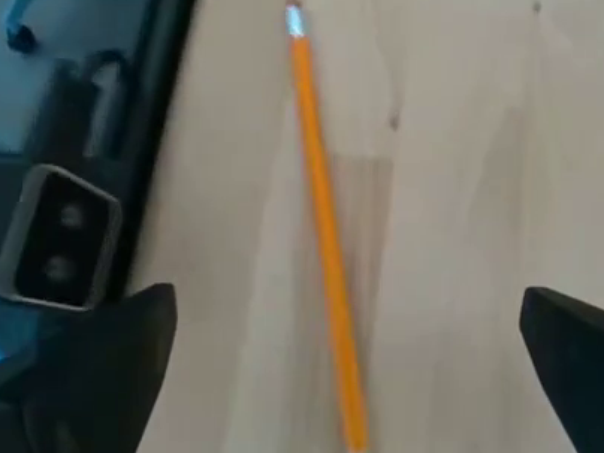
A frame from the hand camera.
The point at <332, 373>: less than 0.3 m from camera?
Yep
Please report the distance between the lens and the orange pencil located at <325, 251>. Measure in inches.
~7.1 in
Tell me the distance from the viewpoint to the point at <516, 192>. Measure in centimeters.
~17.9 cm
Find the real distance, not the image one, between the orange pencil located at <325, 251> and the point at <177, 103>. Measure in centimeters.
~9.5 cm
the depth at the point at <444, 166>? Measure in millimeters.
~186 mm
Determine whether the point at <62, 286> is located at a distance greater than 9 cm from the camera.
Yep
